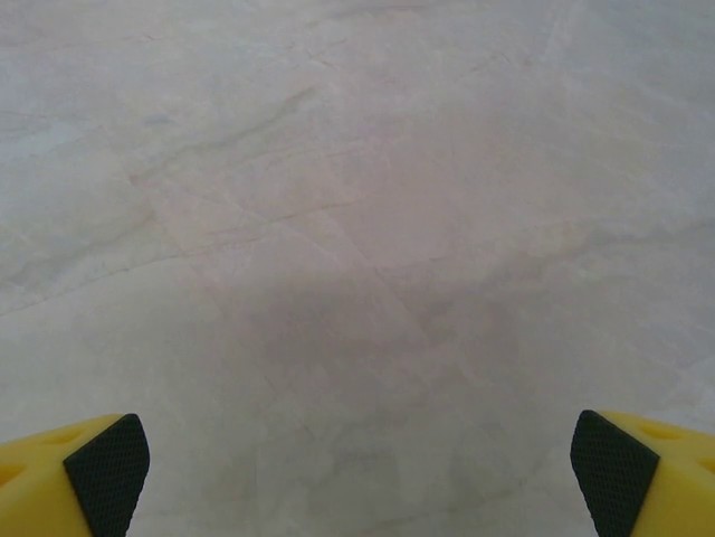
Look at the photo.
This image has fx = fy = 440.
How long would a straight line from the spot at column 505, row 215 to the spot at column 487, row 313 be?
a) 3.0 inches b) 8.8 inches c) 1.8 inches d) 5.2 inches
c
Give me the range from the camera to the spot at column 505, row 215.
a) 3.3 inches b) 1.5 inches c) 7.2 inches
c
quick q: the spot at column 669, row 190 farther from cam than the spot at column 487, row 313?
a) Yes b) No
a
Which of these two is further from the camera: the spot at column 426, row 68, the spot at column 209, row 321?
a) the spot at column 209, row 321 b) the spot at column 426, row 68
b
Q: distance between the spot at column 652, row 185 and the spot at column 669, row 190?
0.3 inches
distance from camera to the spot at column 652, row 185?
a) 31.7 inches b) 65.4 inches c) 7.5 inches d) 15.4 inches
c
